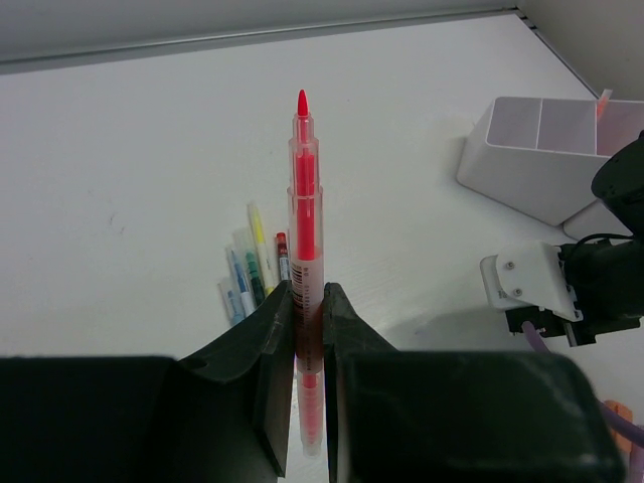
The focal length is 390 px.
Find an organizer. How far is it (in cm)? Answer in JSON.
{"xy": [535, 151], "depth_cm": 40.7}
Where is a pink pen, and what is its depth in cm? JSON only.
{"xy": [305, 191], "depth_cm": 10.5}
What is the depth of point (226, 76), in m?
0.494
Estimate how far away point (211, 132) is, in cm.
44.6
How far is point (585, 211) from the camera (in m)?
0.451
